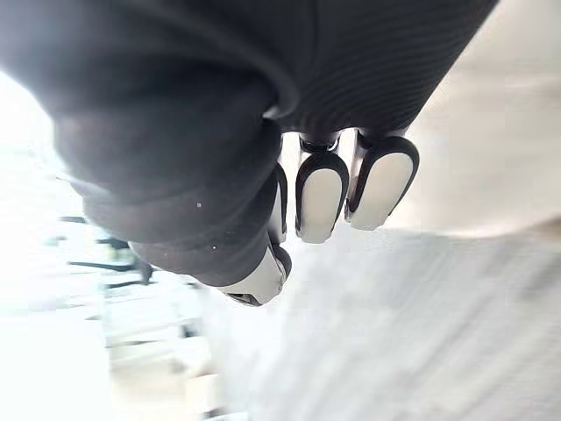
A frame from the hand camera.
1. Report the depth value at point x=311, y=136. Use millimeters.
85 millimeters
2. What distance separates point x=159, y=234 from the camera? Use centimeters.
6.3 centimeters
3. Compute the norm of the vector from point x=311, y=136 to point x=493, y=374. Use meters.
0.663 meters
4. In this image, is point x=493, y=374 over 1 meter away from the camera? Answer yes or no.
no
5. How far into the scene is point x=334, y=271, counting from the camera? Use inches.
32.5 inches
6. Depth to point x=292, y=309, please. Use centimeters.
101.5 centimeters
